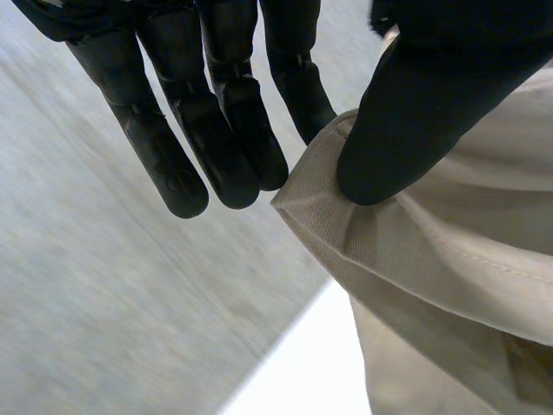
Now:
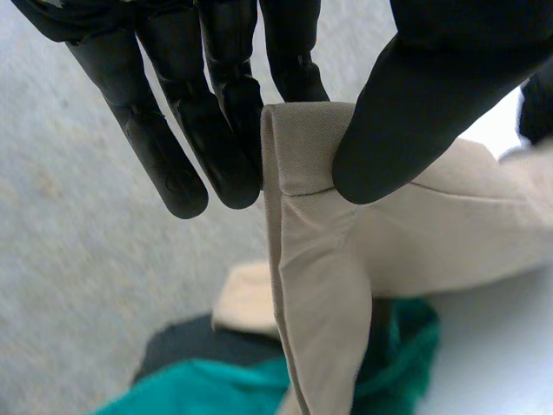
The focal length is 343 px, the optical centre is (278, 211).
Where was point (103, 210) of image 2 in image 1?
[51, 330]
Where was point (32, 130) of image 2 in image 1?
out of view
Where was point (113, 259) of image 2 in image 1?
[57, 391]
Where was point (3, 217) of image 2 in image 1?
out of view
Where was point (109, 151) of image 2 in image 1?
[66, 262]
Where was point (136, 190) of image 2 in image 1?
[92, 304]
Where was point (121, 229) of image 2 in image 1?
[71, 351]
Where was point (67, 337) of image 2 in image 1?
out of view
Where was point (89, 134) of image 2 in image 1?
[45, 244]
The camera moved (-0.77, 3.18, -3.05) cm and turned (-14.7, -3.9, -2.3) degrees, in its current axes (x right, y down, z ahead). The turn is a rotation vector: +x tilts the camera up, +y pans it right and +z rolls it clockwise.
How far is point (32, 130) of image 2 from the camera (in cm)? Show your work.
Same point in image 1: out of view, so can't triangulate
Estimated depth ~ 57.8 cm
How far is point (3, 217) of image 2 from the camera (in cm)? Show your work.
Same point in image 1: out of view, so can't triangulate
Estimated depth ~ 57.2 cm
